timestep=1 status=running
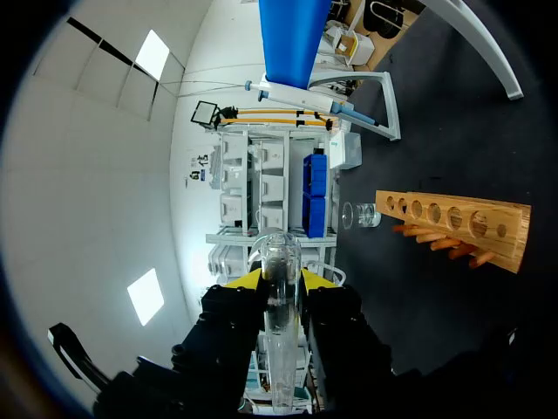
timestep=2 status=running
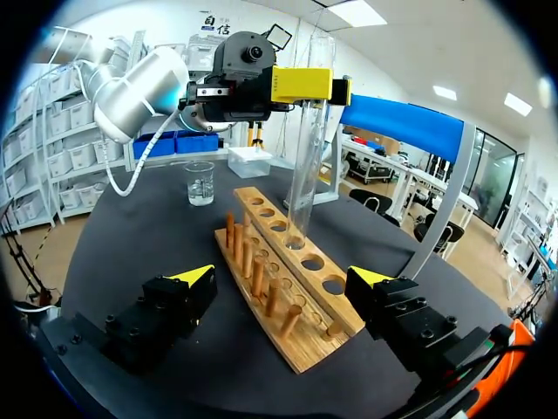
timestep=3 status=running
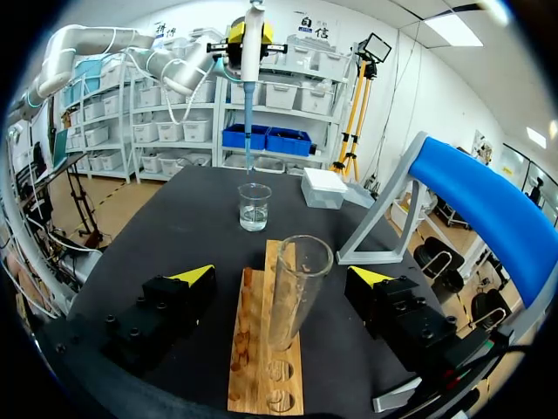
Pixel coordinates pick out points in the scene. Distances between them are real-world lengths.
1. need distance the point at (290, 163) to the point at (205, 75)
1.90m
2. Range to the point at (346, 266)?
0.33m
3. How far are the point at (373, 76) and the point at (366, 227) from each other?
1.85m
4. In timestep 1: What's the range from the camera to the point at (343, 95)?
2.21m
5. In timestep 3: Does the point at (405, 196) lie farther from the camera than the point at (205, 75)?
yes
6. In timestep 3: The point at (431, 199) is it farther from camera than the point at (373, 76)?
yes
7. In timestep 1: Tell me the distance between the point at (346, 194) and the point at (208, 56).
3.21m
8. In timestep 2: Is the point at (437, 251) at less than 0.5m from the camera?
no
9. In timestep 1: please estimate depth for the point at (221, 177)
1.85m
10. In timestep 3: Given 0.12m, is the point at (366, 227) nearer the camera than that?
no
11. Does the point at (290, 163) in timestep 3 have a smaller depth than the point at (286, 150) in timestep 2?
yes
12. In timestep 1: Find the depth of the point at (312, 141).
2.29m
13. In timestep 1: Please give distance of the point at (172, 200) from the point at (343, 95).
2.92m
